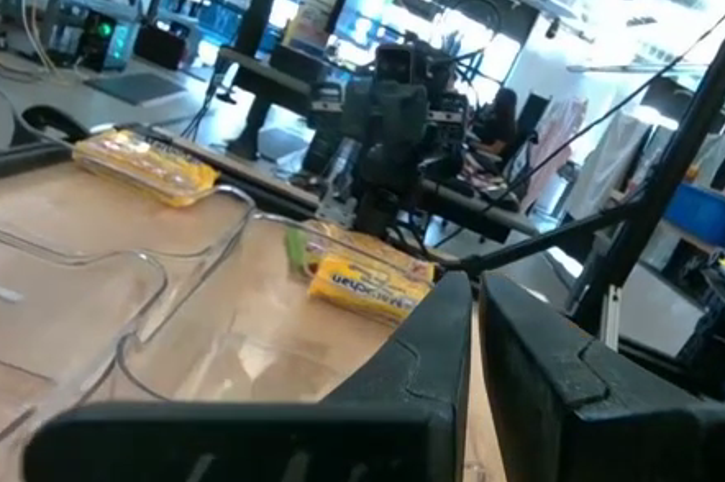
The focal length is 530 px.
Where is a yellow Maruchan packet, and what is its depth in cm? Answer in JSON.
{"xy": [117, 154], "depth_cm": 61.4}
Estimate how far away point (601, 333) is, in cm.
77.0
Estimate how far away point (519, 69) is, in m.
5.044
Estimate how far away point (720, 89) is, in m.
0.716
